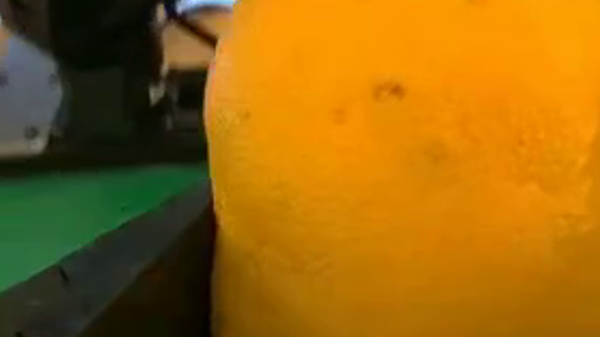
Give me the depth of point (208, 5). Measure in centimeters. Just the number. 52.8
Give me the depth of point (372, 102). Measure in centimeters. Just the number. 7.9
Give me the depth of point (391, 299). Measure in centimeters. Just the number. 8.1
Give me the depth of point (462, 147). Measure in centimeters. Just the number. 7.8
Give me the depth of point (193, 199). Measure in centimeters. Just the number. 9.8
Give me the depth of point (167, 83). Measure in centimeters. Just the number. 40.7
